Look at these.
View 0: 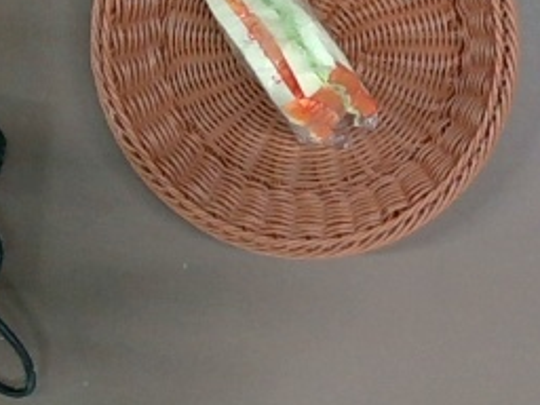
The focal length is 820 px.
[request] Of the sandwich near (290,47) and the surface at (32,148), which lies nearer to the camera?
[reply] sandwich near (290,47)
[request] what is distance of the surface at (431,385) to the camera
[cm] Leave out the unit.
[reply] 65.7
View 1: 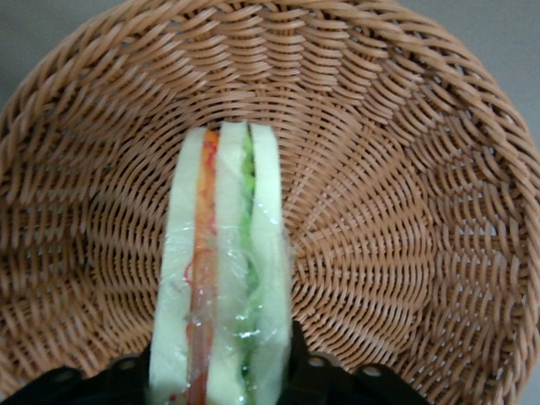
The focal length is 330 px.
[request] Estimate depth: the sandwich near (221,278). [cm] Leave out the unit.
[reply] 12.5
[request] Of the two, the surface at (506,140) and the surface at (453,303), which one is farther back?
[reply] surface at (453,303)
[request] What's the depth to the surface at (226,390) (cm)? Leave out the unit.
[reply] 11.1
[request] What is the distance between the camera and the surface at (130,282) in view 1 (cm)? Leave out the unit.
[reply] 20.1
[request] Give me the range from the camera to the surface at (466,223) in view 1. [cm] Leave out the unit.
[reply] 18.3
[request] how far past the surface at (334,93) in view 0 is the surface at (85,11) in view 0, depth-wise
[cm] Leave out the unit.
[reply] 13.6
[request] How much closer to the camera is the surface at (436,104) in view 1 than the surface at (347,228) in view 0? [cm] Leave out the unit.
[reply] 43.4
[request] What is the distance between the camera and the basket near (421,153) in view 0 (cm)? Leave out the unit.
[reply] 59.2
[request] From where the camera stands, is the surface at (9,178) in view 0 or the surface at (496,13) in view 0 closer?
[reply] surface at (496,13) in view 0
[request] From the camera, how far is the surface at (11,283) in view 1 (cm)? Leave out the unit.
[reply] 17.0
